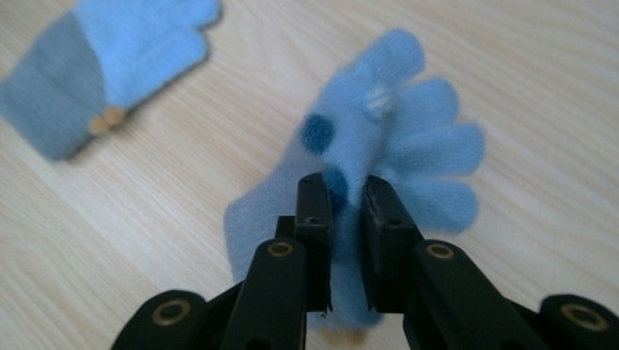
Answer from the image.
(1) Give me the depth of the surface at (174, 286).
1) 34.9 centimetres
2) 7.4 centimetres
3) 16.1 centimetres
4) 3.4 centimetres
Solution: 3) 16.1 centimetres
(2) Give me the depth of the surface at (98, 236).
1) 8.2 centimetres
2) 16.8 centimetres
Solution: 2) 16.8 centimetres
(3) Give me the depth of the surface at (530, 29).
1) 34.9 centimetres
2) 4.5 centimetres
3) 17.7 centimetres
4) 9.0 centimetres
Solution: 3) 17.7 centimetres
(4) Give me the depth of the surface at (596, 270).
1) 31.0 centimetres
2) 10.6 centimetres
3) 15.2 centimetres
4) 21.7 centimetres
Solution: 3) 15.2 centimetres
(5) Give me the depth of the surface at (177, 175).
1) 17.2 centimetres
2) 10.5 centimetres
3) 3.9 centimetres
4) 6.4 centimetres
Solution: 1) 17.2 centimetres
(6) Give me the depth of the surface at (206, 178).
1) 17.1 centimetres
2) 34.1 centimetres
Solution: 1) 17.1 centimetres
